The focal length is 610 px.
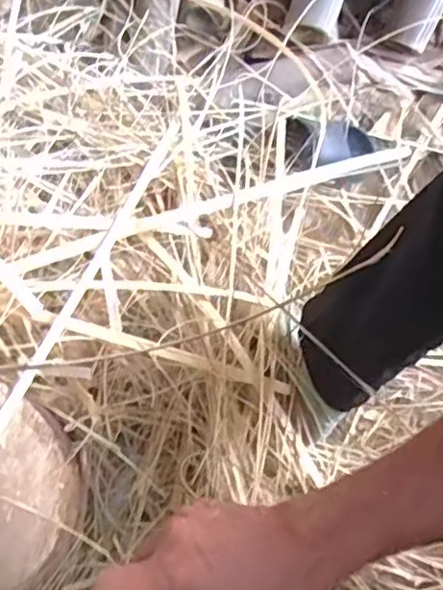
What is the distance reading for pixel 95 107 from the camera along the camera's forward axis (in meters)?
0.901

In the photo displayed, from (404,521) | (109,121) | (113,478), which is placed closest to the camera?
(404,521)

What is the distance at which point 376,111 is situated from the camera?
106.3 cm

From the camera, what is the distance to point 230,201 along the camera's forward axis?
86.3 centimetres

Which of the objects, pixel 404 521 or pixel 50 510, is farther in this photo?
pixel 50 510

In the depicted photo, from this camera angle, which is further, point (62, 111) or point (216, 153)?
point (216, 153)

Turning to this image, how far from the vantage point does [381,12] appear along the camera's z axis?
112.8cm

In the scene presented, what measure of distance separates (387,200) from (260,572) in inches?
28.33

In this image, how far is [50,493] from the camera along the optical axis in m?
0.650

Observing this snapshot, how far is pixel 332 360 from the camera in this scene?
0.736 meters

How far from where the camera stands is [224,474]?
71.6cm

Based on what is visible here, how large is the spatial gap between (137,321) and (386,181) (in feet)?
1.546

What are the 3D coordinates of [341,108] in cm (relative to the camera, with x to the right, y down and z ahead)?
(20.1, -31.7, 104.2)

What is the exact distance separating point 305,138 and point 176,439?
0.498 m

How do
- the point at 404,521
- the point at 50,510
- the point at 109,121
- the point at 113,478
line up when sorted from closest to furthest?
the point at 404,521, the point at 50,510, the point at 113,478, the point at 109,121

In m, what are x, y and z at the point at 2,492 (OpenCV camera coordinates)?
(-0.229, 0.205, 0.638)

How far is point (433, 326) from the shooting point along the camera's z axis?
65.3cm

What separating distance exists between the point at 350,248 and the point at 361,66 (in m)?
0.334

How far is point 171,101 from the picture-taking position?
3.054ft

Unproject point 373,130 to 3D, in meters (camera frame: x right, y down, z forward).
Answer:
(0.253, -0.278, 1.046)

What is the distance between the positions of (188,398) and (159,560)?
15.15 inches

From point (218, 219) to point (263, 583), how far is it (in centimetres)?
53.1

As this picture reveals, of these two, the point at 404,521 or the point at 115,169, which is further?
the point at 115,169
